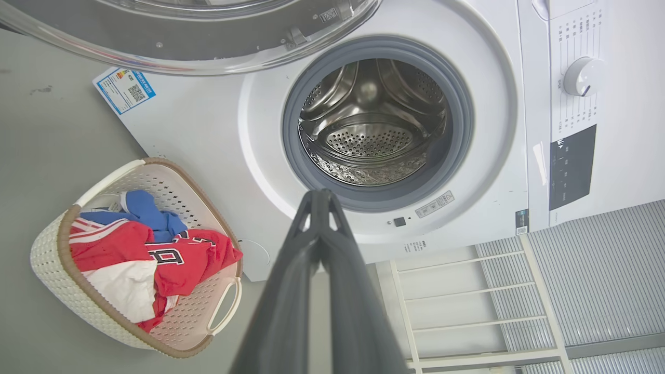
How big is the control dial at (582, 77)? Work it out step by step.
Physical size: about 6.0 cm
Edges: (580, 96), (585, 56)
Size in pixels = sqrt((585 - 580)^2 + (96 - 56)^2) = 40 px
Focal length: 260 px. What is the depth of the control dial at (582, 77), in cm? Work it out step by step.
Depth = focal length * physical size / size in pixels = 260 * 6.0 / 40 = 39.0 cm
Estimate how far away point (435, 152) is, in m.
0.504
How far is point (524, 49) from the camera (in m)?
0.368
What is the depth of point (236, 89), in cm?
44.1
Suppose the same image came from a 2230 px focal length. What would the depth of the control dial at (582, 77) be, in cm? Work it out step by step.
Depth = focal length * physical size / size in pixels = 2230 * 6.0 / 40 = 334.5 cm
